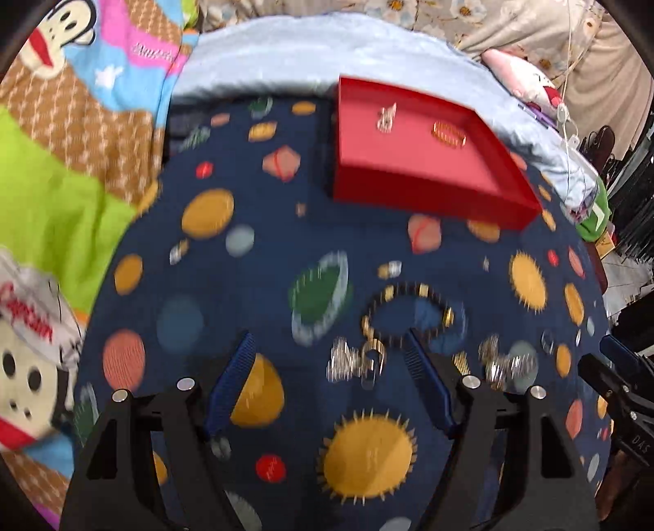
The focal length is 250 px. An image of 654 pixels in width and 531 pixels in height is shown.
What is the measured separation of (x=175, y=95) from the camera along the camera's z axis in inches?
11.27

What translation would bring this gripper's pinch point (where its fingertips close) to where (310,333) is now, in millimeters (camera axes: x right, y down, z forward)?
(-12, 12, 40)

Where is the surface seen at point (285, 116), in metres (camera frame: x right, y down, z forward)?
(-0.060, -0.211, 0.309)

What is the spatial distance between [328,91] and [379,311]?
343mm

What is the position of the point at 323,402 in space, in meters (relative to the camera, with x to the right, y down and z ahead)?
(-0.003, 0.090, 0.147)

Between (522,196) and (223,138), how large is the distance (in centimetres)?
38.9

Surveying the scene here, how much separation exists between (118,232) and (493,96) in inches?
36.26

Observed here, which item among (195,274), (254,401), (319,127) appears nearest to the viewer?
(254,401)

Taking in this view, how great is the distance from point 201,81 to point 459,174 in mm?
421

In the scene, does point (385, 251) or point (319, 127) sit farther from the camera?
point (319, 127)

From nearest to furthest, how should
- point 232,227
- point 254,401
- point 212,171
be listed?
point 254,401
point 232,227
point 212,171

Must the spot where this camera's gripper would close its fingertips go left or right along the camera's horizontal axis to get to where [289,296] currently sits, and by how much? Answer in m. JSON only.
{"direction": "left", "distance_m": 0.027}

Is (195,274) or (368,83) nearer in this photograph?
(195,274)

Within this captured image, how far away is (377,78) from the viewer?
13.62 inches

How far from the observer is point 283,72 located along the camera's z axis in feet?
1.05

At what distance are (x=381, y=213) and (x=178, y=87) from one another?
15.54 inches

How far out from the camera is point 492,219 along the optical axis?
0.23m

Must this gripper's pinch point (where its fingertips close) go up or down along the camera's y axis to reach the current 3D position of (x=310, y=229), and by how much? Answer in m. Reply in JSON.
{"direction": "up", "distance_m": 0.065}

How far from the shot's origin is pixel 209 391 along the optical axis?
0.07 meters

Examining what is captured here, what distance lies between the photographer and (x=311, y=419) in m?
0.14

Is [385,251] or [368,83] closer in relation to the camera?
[385,251]

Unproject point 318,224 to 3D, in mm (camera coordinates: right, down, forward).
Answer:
(-7, -35, 216)

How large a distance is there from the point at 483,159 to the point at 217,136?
390 millimetres

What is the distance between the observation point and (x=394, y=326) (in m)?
0.18

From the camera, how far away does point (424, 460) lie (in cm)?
12.9

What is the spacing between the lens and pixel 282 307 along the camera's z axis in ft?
0.58

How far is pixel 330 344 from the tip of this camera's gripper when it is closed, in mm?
42
